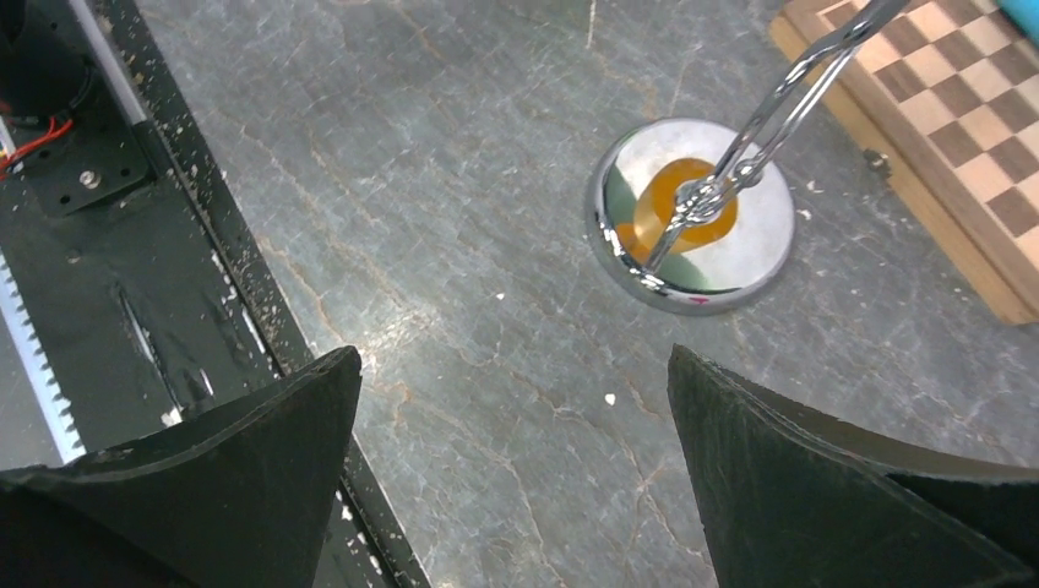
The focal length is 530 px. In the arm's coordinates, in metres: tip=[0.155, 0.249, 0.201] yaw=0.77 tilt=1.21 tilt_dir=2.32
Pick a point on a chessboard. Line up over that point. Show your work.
Chessboard: pixel (936, 91)
Going straight down, the gripper lands at: (500, 420)
Offset right in the image ≈ 0.324 m
Offset up in the image ≈ 0.241 m
Image right, in the arm's axes = (cos(yaw), sin(yaw)) = (cos(0.77), sin(0.77)) = (0.718, 0.696)
Image up, in the arm's axes = (-sin(yaw), cos(yaw)) = (-0.696, 0.718)
Move = offset right × image right + offset up × image up = 0.324 × (0.718, 0.696) + 0.241 × (-0.696, 0.718) = (0.065, 0.399) m
Target = tip + move = (0.155, 0.249) + (0.065, 0.399) = (0.220, 0.648) m
Distance to move = √(0.065² + 0.399²) = 0.404 m
Lined up to begin with (within 0.02 m)? 0.404 ≥ 0.02, so no
